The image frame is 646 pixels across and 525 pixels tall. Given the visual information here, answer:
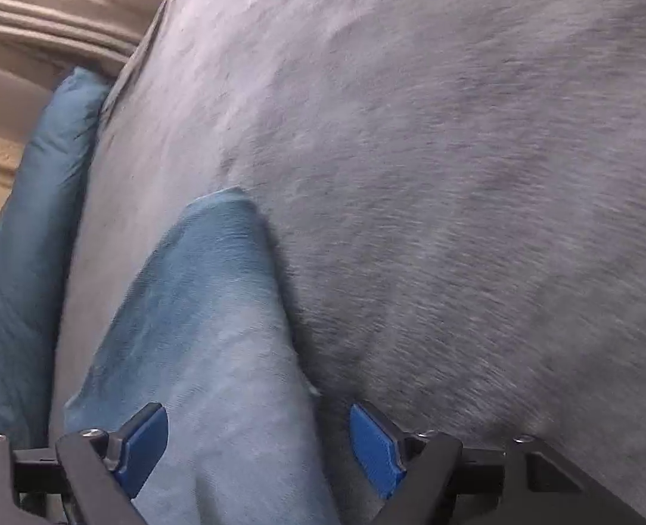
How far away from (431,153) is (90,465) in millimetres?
125

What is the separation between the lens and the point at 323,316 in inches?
5.97

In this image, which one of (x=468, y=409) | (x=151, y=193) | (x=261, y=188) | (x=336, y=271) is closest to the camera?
(x=468, y=409)

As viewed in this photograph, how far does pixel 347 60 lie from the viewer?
182 millimetres

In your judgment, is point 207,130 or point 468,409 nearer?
point 468,409

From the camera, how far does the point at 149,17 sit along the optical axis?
1374 mm

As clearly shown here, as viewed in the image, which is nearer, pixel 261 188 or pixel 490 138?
pixel 490 138

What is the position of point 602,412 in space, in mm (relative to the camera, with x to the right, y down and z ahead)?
(61, 29, 77)

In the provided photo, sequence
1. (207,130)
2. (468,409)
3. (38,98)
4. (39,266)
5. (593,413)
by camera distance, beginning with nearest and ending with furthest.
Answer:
(593,413) < (468,409) < (207,130) < (39,266) < (38,98)

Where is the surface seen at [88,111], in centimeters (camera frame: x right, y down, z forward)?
(-52.2, -36.2, 87.9)

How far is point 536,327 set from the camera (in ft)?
0.315

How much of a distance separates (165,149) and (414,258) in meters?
0.298

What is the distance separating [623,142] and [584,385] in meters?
0.057

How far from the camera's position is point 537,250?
100mm

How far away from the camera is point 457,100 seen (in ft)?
0.428

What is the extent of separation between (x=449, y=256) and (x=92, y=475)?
4.03 inches

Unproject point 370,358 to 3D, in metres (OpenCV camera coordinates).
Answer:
(0.015, 0.029, 0.134)

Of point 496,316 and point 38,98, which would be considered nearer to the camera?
point 496,316

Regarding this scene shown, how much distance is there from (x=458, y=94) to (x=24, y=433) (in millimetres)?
734

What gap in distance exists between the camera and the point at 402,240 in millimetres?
137

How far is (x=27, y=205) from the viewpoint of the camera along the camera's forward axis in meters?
0.713

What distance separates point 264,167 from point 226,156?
0.052m

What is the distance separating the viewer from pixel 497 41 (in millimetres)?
122
